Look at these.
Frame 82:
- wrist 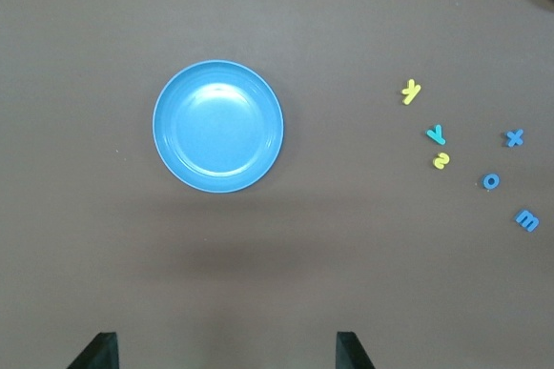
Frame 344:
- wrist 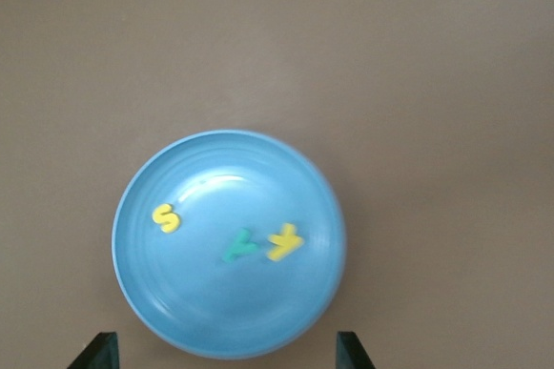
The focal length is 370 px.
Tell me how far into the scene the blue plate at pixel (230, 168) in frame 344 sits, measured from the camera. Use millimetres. 327 millimetres
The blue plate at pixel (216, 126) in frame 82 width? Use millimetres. 197 millimetres
